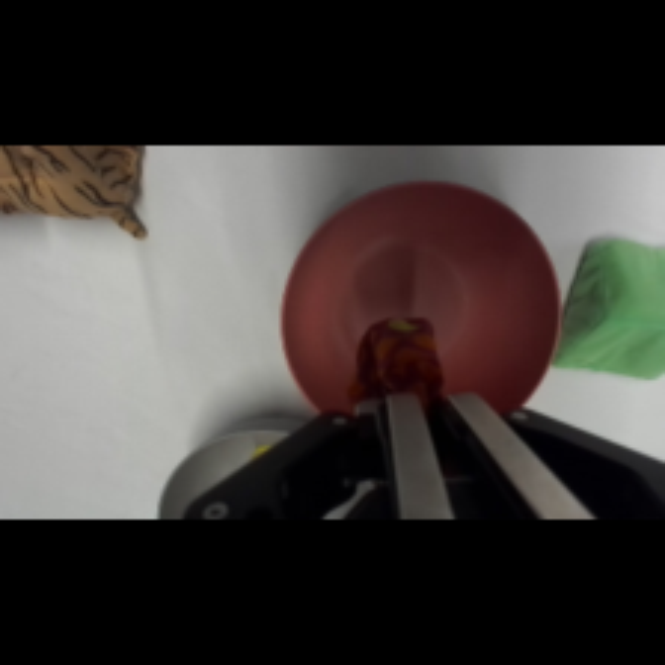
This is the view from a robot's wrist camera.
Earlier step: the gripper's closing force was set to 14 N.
Order the spot at column 479, row 420 and the point at column 399, row 357 by distance to the camera: which is closest? Answer in a sentence.
Between the spot at column 479, row 420 and the point at column 399, row 357, the lens is nearest to the spot at column 479, row 420.
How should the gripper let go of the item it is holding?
Lower it, then open the jaws gently
What's the camera's distance to the pink bowl at column 417, row 268? Answer in a sentence.
The pink bowl at column 417, row 268 has a depth from the camera of 0.270 m.
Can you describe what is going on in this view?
A gripper holds a dark red, patterned item over a reddish bowl. A green item is to the right, a brown item with dark stripes is at the upper left, and part of a pale round dish with a bit of yellow shows at the lower left.
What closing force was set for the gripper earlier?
14 N
What's the depth to the spot at column 298, row 405? Answer in a sentence.
The camera depth at the spot at column 298, row 405 is 0.310 m.
So how far is the pink bowl at column 417, row 268 from the point at column 399, row 357? Answer in a sentence.
The direct distance between the pink bowl at column 417, row 268 and the point at column 399, row 357 works out to 0.150 m.
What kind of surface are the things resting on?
A plain white or light grey surface
